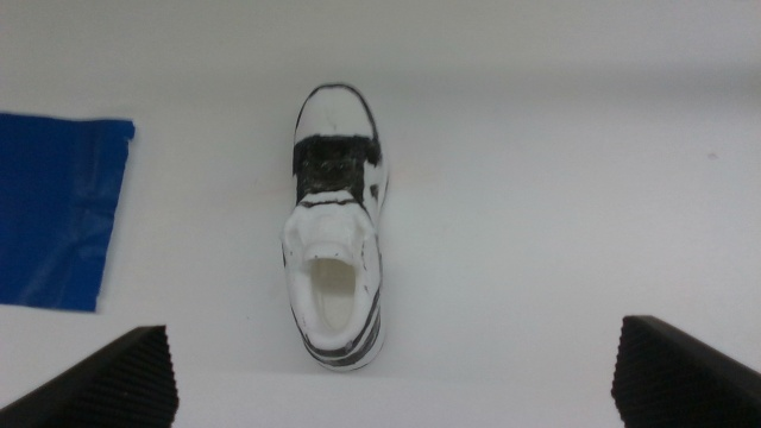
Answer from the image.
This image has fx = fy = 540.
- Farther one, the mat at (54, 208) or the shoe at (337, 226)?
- The mat.
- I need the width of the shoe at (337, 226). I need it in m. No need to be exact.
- 0.05 m.
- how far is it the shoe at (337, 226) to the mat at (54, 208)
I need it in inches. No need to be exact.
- 8 in.
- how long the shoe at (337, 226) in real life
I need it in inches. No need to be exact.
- 7 in.
